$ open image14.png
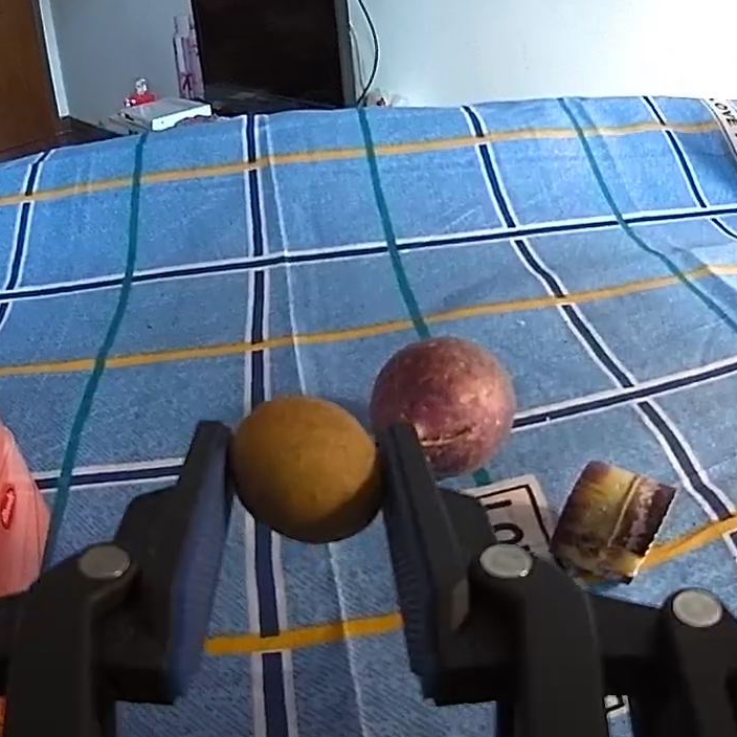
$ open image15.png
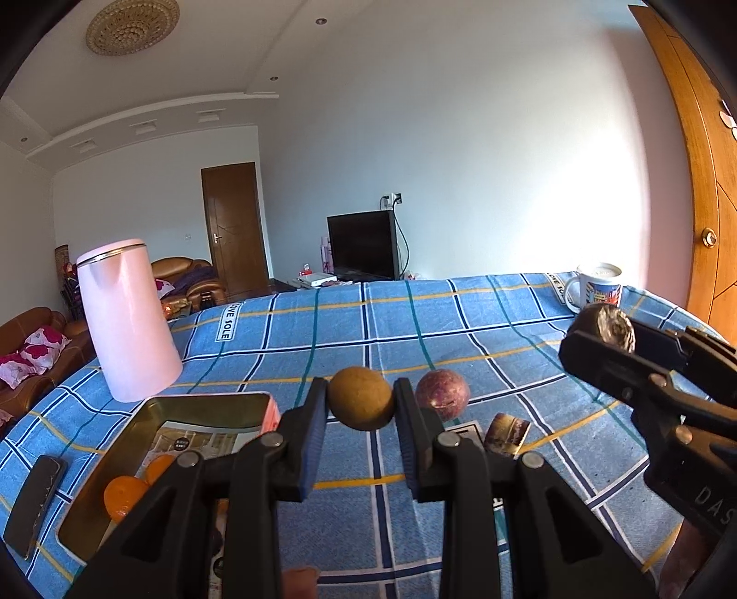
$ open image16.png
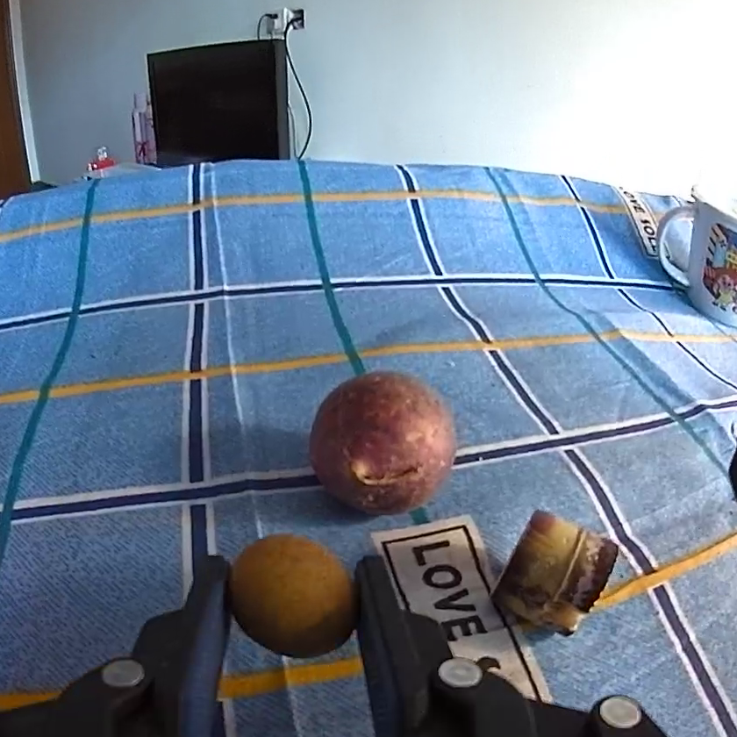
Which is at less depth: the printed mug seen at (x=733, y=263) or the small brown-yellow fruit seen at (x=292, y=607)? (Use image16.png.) the small brown-yellow fruit
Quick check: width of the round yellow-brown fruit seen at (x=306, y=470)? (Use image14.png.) 2.5 centimetres
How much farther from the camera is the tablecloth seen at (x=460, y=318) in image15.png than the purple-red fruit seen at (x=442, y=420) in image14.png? 23.2 centimetres
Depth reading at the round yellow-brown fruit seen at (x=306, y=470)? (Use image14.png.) 10.4 centimetres
